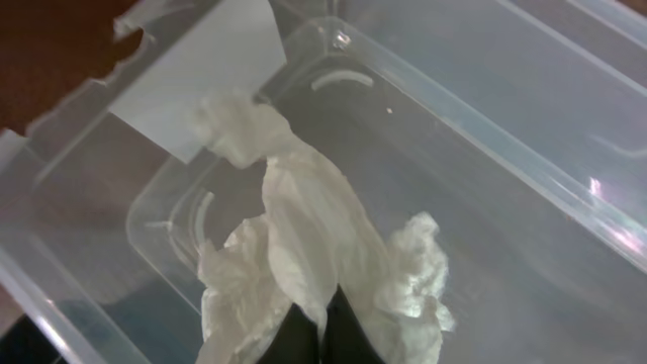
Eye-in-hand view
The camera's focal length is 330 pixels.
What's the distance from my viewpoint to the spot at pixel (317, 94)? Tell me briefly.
Maybe 215 millimetres.

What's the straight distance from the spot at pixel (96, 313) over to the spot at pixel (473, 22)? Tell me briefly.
roughly 304 millimetres

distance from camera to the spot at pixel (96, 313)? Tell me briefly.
Estimated at 189 millimetres.

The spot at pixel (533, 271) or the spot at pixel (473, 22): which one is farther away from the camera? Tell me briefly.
It's the spot at pixel (473, 22).

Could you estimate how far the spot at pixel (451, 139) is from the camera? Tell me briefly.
Approximately 205 millimetres.

